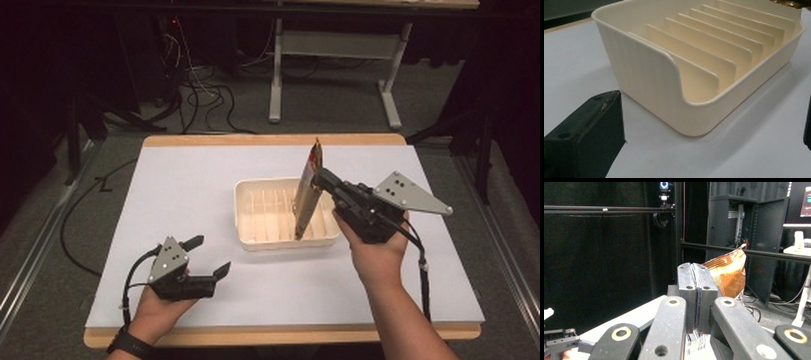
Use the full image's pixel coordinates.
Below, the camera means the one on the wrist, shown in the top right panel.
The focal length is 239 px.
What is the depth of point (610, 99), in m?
0.086
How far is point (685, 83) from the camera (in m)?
0.238
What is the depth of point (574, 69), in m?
0.324
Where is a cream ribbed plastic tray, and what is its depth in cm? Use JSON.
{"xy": [640, 52], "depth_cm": 19.8}
